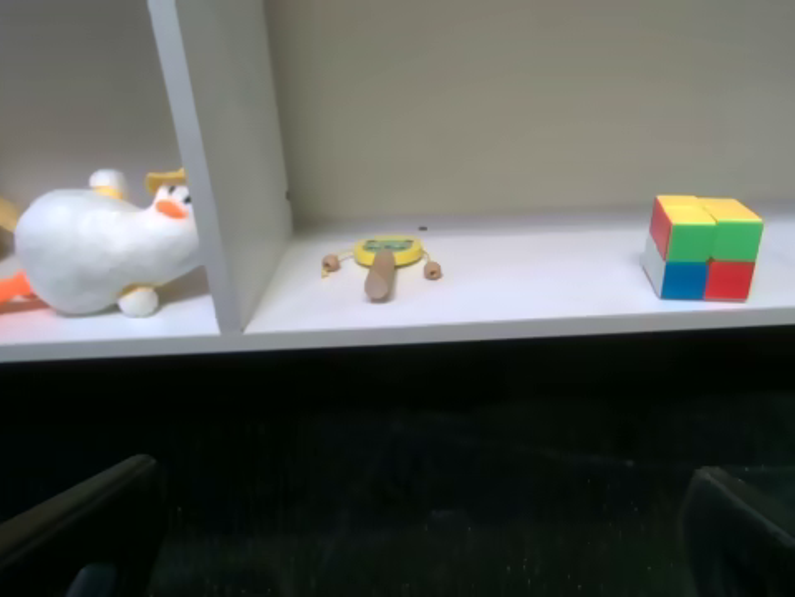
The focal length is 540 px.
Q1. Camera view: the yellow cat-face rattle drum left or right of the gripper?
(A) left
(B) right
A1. (A)

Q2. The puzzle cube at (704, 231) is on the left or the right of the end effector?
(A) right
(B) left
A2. (A)

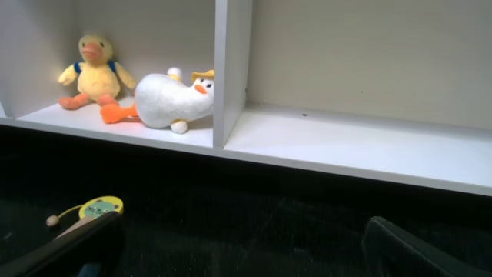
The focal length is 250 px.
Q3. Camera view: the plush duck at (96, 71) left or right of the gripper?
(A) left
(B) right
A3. (A)

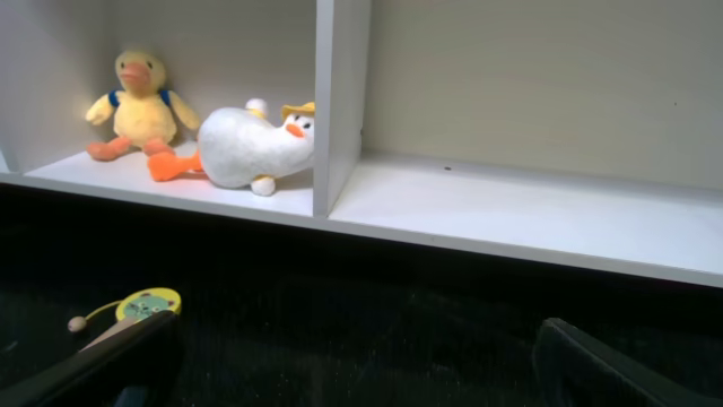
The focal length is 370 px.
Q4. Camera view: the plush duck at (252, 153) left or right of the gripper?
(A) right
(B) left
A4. (B)

